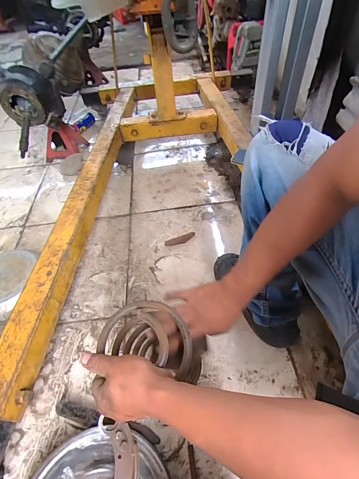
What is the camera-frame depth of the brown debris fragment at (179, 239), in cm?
85.6
